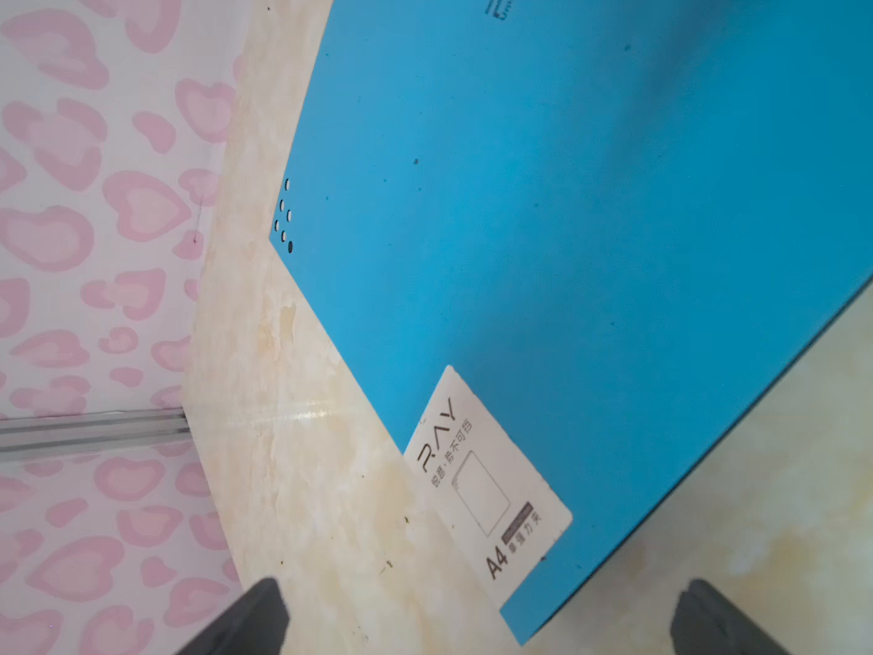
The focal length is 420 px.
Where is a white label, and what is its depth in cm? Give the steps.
Location: (504, 514)
Opposite edges: (421, 418), (537, 563)
Size in the image = √((537 - 421)² + (563 - 418)²) = 186 px
Physical size ≈ 7.9 cm
Distance from the camera = focal length · physical size / size in the image = 420 · 7.9 / 186 = 17.8 cm
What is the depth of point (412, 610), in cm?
24.1
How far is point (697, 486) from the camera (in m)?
0.138
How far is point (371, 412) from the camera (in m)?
0.266
